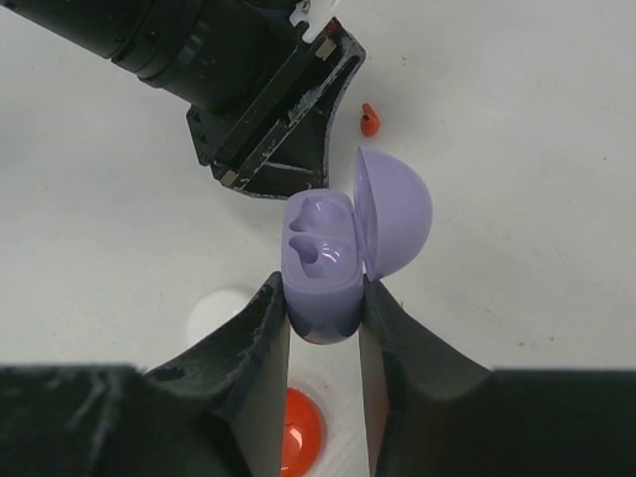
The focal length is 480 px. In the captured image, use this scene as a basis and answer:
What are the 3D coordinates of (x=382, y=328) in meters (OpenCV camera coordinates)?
(0.013, 0.019, 0.099)

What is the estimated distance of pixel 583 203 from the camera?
297 millimetres

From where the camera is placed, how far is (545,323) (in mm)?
268

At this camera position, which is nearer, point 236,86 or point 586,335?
point 236,86

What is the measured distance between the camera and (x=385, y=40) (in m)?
0.401

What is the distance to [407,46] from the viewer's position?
39.3cm

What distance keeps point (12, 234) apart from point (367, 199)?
356mm

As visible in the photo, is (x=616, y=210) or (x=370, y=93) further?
(x=370, y=93)

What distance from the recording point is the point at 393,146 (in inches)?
13.66

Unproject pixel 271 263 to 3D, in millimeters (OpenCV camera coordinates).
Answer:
(-30, 16, 320)

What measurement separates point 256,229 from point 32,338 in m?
0.167

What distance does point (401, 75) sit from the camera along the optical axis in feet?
1.241

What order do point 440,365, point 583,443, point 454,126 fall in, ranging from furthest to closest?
point 454,126 > point 440,365 > point 583,443

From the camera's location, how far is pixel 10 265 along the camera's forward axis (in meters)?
0.360

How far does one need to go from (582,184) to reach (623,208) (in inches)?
1.11

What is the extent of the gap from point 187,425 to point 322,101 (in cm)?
22.4

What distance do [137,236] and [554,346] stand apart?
283mm

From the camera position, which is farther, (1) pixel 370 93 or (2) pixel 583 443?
(1) pixel 370 93

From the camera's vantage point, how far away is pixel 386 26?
0.410 meters

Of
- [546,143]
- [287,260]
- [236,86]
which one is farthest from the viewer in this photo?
[546,143]

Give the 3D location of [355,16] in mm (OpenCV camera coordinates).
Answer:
(34, -199, 423)

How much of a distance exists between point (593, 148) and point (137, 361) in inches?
12.95

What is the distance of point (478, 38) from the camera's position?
38.2 centimetres
